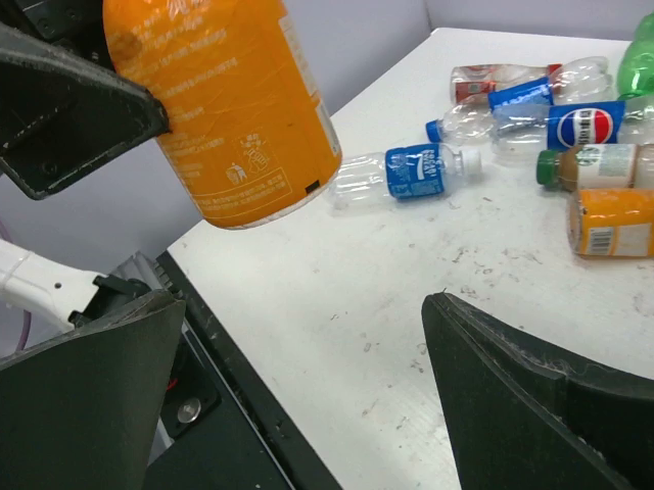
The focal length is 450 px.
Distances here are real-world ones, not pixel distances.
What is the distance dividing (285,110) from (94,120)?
6.9cm

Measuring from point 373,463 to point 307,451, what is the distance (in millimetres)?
68

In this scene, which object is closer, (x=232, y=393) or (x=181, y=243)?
(x=232, y=393)

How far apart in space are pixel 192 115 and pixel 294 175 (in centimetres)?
3.9

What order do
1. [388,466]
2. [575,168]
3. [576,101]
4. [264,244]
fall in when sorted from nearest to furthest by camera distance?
[388,466], [575,168], [576,101], [264,244]

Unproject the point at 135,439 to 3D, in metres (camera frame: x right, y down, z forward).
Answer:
(-0.048, 0.049, 0.109)

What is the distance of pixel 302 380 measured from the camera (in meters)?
0.48

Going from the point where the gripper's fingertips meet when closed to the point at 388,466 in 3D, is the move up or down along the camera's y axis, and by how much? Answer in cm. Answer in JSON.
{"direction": "down", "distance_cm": 17.6}

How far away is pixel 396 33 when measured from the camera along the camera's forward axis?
0.91 meters

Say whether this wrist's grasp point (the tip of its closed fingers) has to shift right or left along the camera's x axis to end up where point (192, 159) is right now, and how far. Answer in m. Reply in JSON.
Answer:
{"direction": "left", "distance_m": 0.037}

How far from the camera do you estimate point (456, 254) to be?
51.6cm

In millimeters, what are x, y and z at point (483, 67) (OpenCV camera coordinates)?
(230, -261, 657)

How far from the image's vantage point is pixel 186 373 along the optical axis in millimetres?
541

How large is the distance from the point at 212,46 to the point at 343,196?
509 mm

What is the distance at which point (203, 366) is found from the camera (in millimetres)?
541

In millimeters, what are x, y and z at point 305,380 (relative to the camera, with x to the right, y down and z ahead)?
(-24, 146, 480)

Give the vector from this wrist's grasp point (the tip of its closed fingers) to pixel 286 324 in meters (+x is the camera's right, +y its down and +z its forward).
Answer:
(-0.041, 0.079, 0.394)

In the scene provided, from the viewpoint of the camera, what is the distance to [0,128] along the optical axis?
0.16 metres

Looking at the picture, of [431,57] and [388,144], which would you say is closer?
[388,144]

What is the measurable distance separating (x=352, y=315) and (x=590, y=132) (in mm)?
340

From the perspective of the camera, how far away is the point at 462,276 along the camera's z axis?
49.3cm

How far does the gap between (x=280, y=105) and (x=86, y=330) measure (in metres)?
0.09

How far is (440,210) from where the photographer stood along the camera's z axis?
57.2 centimetres

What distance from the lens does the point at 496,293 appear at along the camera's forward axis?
0.46 meters

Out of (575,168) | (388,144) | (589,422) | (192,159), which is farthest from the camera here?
(388,144)

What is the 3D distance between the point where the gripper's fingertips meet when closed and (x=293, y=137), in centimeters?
5.4
